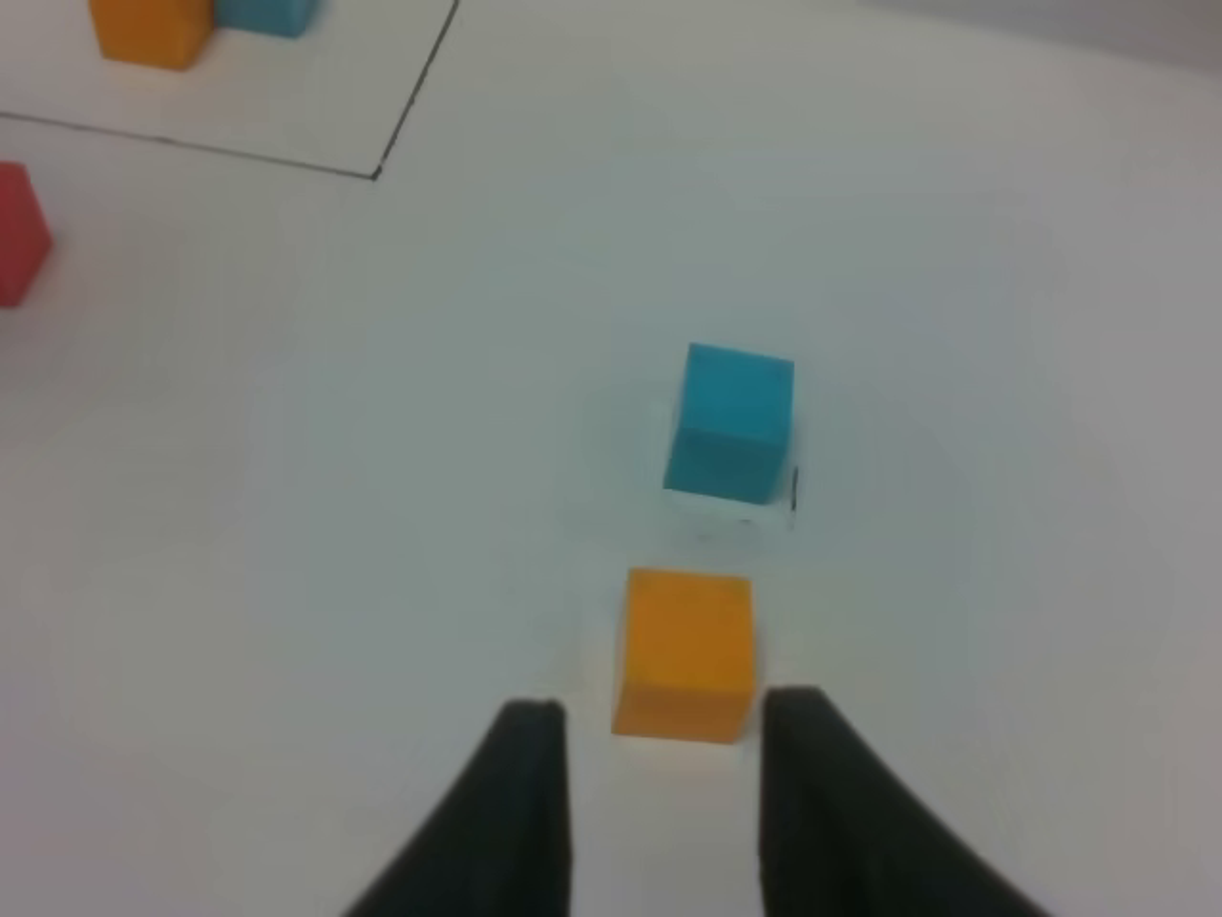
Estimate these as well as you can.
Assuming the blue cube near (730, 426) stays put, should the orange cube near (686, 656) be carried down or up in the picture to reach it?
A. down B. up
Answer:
B.
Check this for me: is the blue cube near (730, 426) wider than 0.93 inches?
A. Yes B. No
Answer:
A.
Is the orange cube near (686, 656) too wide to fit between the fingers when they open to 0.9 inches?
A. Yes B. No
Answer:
A.
